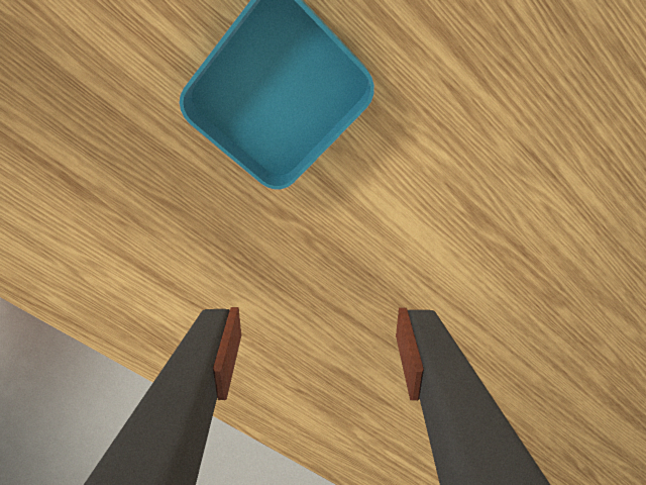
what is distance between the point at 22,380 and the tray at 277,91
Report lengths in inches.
Best guess: 75.2 inches.
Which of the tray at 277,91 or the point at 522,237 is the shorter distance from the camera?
Going with the tray at 277,91.
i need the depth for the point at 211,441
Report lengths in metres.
Somewhere near 1.884 metres.
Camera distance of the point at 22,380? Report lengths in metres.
About 1.712 metres.
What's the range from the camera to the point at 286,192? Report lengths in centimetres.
Roughly 33.7 centimetres from the viewpoint.
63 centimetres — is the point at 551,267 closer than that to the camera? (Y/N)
Y.
